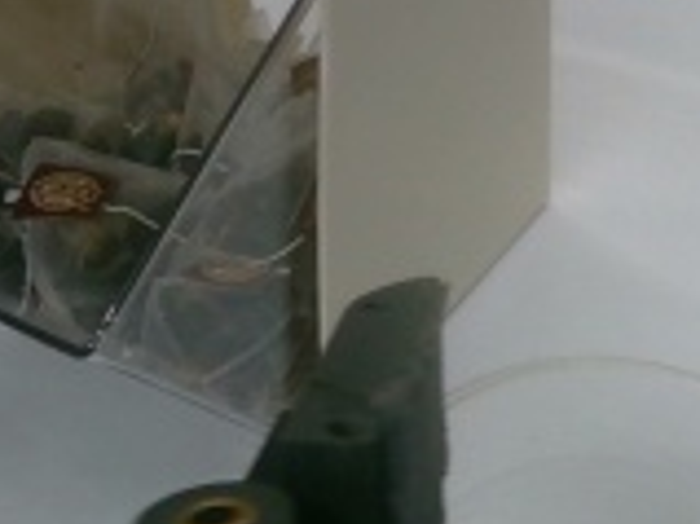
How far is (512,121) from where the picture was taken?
0.923ft

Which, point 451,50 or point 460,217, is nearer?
point 451,50

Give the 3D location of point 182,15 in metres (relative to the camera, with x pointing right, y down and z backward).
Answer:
(-0.046, -0.070, -0.287)

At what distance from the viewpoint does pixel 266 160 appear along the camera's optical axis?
215mm

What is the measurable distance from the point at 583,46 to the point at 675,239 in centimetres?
13.2

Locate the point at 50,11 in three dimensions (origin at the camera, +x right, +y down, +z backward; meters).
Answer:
(-0.084, -0.072, -0.296)

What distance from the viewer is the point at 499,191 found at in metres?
0.289

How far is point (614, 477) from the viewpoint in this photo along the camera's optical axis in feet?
0.509

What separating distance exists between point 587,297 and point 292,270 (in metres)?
0.101

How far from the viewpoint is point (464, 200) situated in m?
0.273

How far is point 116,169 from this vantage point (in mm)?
258

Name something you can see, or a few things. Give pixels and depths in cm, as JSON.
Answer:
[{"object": "cup", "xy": [596, 367], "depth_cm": 14.5}]

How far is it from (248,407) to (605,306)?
4.41 inches

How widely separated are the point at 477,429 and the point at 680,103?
25.6 centimetres

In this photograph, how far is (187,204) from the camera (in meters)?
0.195

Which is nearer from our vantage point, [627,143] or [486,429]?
[486,429]

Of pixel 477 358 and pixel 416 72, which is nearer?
pixel 416 72

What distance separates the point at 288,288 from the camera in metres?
0.237
